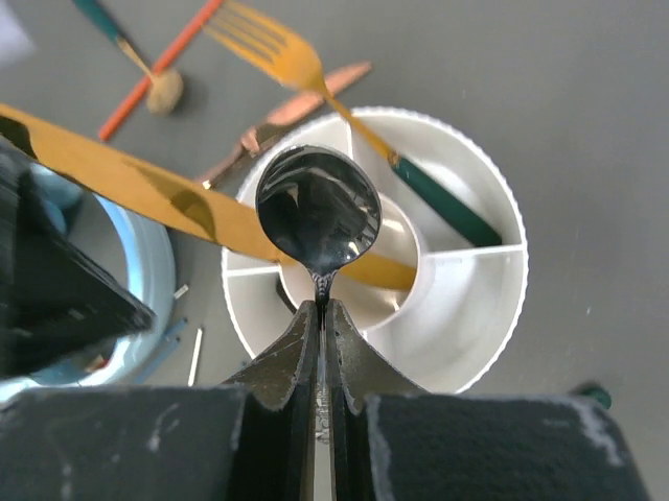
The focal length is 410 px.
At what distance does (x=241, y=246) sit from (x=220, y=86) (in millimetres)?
205

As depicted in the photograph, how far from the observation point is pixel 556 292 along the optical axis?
25.5 centimetres

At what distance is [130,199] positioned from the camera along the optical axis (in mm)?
173

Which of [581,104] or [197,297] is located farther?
[197,297]

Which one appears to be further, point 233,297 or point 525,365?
point 525,365

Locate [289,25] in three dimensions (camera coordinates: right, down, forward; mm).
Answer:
(-36, -180, 320)

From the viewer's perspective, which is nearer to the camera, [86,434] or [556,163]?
[86,434]

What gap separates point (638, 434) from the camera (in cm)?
23.7

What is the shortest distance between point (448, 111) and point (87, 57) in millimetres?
338

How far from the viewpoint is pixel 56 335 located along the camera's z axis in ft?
0.642

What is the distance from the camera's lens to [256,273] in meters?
0.224

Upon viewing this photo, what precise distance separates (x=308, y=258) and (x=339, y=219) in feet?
0.053

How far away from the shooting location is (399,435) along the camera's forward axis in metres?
0.031

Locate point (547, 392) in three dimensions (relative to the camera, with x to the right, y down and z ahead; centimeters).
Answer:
(13.3, 8.7, 25.3)

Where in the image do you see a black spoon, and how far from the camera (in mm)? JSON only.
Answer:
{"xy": [317, 209], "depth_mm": 135}

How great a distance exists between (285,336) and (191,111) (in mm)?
295

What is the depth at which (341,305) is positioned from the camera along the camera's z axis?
0.453ft

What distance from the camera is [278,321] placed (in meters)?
0.231

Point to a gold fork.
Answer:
(274, 52)
